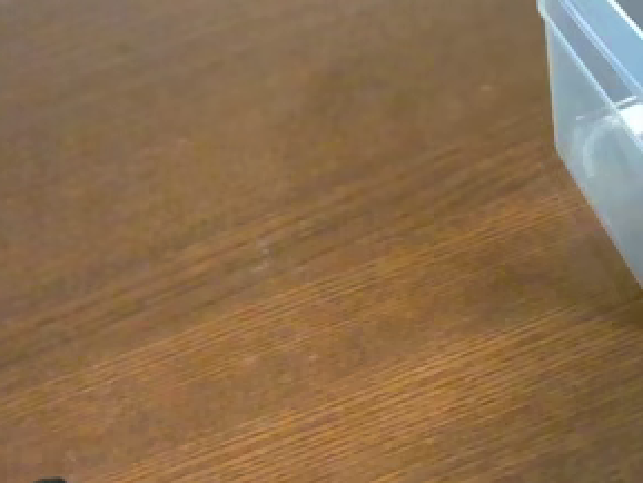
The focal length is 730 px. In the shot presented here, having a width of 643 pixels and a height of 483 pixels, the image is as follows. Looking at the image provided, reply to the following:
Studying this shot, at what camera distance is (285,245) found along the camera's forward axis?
282mm

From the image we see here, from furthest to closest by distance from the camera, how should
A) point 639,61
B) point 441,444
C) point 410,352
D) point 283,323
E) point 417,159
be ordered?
point 417,159 > point 283,323 > point 410,352 > point 441,444 > point 639,61

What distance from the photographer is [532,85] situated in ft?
0.988

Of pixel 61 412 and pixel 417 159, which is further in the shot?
pixel 417 159

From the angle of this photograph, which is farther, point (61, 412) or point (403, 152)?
point (403, 152)

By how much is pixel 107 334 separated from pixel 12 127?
0.152 m

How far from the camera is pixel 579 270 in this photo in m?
0.238

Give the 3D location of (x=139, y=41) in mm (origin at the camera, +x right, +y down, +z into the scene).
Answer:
(-93, -105, 400)

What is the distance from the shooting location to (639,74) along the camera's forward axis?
15.5 centimetres

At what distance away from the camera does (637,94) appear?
0.511 ft

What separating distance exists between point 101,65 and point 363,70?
0.143 m

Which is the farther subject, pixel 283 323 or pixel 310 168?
pixel 310 168

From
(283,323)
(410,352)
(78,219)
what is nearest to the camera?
(410,352)

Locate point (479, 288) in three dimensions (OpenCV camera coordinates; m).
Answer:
(0.055, 0.016, 0.245)

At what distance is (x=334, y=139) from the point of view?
1.023 ft

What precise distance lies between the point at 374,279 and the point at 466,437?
0.069 meters

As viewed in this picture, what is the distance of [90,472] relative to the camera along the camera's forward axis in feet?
0.797

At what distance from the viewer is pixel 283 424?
0.234m

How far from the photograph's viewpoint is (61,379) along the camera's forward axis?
0.271 m

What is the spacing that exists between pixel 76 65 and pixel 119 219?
0.124m

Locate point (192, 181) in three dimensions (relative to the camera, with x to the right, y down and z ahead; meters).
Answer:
(-0.053, -0.025, 0.319)

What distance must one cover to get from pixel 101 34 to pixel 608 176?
29.4cm
